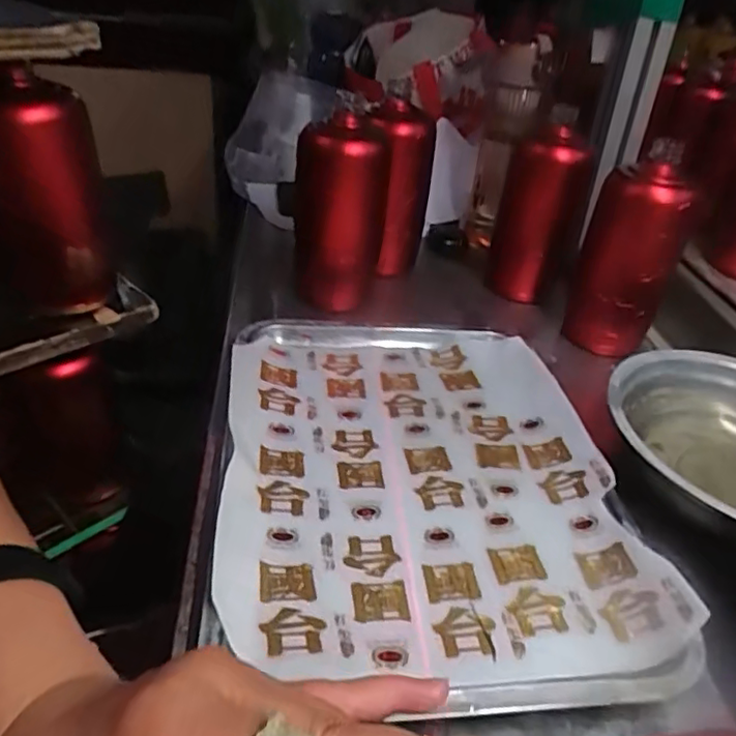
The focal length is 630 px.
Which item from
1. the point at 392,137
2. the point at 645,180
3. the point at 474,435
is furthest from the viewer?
the point at 392,137

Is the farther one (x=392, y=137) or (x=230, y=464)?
(x=392, y=137)

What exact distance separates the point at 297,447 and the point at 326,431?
0.096 feet

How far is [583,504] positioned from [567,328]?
0.815 feet

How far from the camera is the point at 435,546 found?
38.7cm

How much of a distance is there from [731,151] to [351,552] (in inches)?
29.74

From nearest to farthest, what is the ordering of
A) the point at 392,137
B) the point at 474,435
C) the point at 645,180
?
the point at 474,435 → the point at 645,180 → the point at 392,137

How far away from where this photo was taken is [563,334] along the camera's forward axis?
2.065 ft

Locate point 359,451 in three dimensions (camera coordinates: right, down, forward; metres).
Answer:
(-0.006, 0.061, 0.455)

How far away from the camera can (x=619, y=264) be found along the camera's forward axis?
651 mm

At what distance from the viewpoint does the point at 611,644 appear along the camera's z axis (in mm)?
335

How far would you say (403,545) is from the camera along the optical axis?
389 mm

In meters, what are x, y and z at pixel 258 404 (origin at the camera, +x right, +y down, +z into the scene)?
(-0.082, 0.027, 0.472)

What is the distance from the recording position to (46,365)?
554 millimetres

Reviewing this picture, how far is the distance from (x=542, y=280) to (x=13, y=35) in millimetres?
537

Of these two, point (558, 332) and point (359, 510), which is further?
point (558, 332)

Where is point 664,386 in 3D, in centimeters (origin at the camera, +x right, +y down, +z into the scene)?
(24.9, 1.6, 52.0)

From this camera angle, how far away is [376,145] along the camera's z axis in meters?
0.541

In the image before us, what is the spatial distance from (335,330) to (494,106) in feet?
1.451

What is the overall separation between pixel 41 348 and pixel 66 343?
20 mm

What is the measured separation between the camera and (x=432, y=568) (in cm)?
37.3

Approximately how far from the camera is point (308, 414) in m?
0.483

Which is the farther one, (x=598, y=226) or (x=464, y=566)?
(x=598, y=226)
